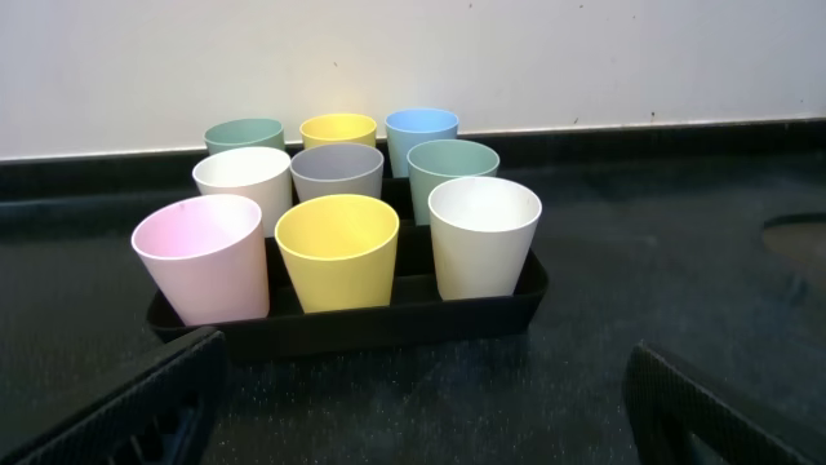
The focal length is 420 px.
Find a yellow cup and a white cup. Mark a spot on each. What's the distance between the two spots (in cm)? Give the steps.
Yellow cup: at (337, 231), depth ≈ 30.1 cm
White cup: at (485, 208), depth ≈ 30.6 cm
Gap in the image plane ≈ 10.9 cm
Depth gap = 30.6 − 30.1 = 0.5 cm
Distance = √(gap in the image plane² + depth gap²) = √(10.9² + 0.5²) = 10.9 cm
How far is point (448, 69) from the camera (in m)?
0.449
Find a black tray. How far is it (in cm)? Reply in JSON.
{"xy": [420, 318], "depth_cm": 26.9}
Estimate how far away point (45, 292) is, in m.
0.341
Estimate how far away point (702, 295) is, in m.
0.329
